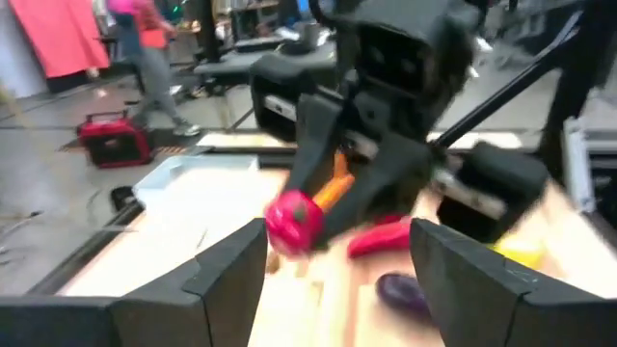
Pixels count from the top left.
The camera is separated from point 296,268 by forty-two centimetres.
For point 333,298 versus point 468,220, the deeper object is point 333,298.
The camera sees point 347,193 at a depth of sixteen centimetres.
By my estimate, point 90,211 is two hundred twelve centimetres from the camera.
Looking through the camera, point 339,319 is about thirty-five centimetres away.
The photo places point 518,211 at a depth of fifteen centimetres.
